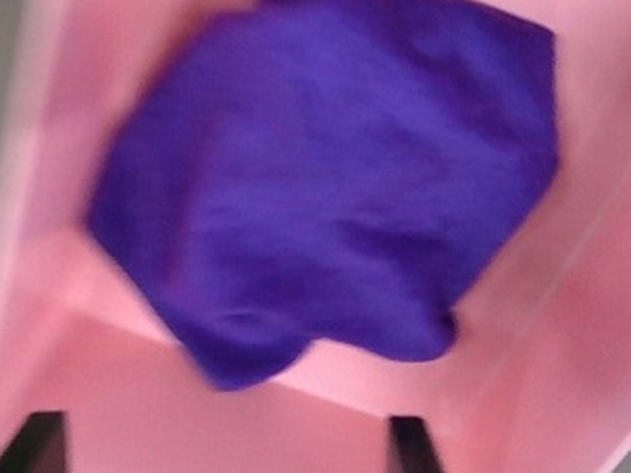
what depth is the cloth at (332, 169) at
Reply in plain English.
It's about 331 millimeters away.

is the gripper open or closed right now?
it looks open, with its two dark fingers spread well apart.

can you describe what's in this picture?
a crumpled purple cloth is lying in a pink container, with two dark gripper fingertips showing at the bottom edge of the blurry shot.

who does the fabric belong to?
i can't tell who owns it from a photo.

